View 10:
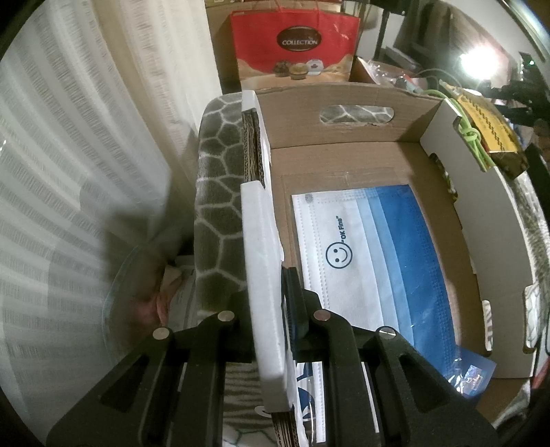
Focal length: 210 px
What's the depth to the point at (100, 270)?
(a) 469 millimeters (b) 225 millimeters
b
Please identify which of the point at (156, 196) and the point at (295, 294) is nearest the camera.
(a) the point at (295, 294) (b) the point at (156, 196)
a
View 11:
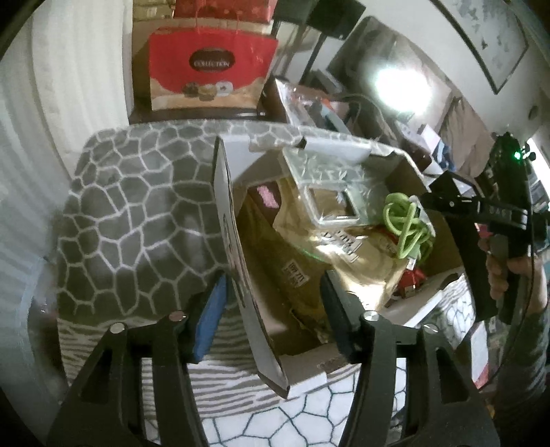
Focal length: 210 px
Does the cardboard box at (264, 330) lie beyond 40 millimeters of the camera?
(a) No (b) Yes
b
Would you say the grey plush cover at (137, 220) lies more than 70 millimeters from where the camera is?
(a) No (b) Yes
b
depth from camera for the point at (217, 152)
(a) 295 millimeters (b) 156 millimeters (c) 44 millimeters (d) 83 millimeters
b
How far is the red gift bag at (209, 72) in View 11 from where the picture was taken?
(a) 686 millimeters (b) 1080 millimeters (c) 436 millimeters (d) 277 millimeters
c
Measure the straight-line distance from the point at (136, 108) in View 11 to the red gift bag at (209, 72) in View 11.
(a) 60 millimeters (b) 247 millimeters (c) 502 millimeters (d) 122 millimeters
b
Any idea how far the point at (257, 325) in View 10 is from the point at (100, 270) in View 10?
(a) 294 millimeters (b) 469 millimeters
a
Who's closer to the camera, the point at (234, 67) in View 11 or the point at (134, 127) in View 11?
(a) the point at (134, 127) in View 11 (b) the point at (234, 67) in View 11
a
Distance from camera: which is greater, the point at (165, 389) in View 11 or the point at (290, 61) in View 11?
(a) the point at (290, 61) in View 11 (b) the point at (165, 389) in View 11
a
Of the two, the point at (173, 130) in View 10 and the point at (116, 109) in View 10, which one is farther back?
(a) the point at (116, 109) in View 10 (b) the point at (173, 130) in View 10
b
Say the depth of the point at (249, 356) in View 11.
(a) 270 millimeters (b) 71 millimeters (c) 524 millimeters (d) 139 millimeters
d
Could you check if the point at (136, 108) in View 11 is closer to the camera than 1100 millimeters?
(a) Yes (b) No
a
